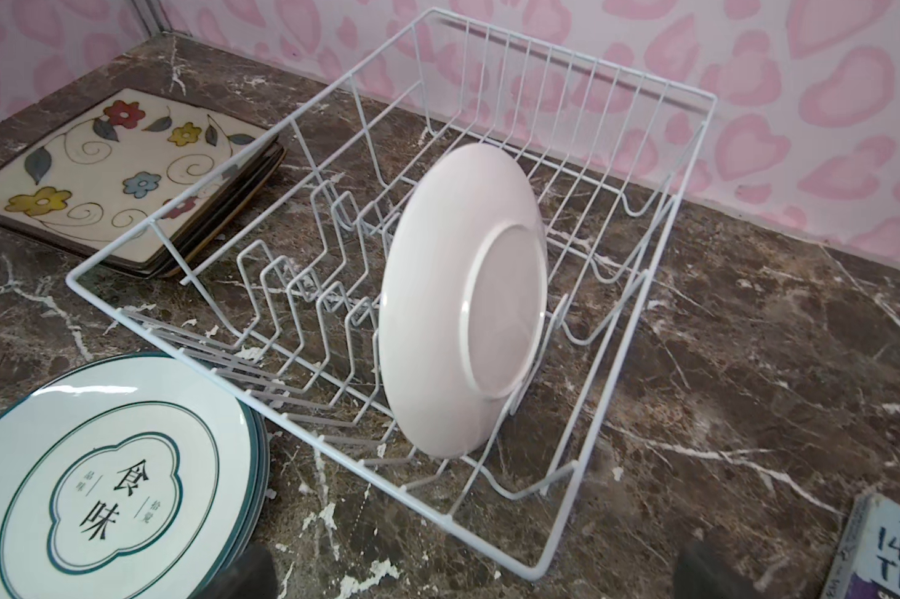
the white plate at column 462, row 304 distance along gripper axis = 0.15 meters
